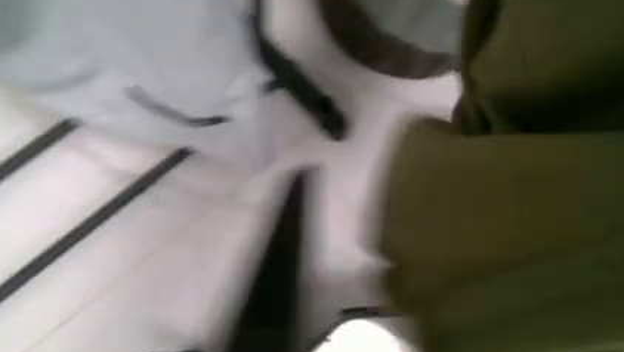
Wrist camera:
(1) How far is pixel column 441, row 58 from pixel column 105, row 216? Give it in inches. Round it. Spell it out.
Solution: twenty-one inches
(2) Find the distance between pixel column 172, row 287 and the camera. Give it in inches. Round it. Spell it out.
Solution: twenty-seven inches
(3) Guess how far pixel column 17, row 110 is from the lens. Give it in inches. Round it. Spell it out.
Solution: twenty-eight inches
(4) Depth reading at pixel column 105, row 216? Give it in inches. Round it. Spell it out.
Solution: twenty-seven inches
